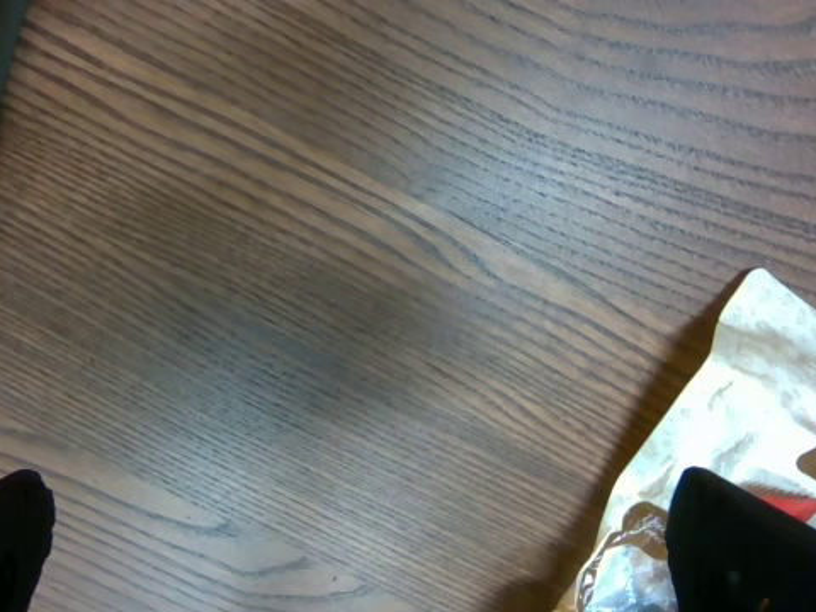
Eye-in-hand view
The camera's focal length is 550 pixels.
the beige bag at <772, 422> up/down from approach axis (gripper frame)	5cm down
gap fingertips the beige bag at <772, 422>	18cm
